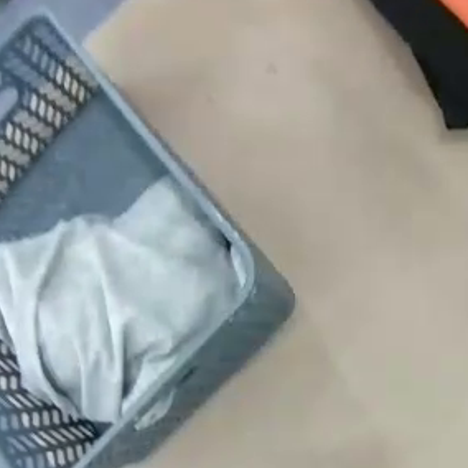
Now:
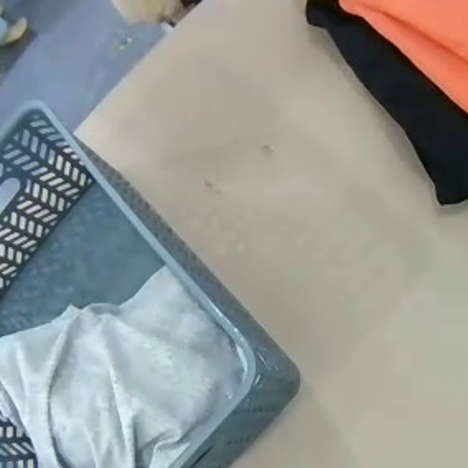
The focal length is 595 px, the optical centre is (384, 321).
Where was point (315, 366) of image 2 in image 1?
[310, 289]
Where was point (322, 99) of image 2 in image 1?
[331, 23]
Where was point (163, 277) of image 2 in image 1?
[159, 191]
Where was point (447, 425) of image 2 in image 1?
[443, 353]
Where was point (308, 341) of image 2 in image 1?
[305, 262]
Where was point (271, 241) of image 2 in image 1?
[271, 160]
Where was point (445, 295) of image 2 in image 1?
[447, 221]
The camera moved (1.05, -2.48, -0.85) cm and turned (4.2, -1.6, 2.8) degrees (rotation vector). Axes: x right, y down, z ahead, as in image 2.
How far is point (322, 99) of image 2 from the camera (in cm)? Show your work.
Match in image 1: (331, 23)
Lens distortion: too large to triangulate
Depth by eye ≈ 48.6 cm
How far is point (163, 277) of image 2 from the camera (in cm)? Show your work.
Match in image 1: (159, 191)
Lens distortion: too large to triangulate
Depth by eye ≈ 44.0 cm
